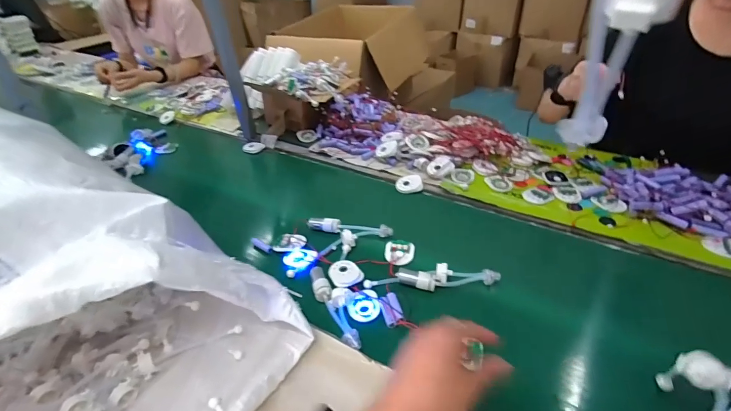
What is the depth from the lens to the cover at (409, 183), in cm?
83.2
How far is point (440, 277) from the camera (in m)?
0.586
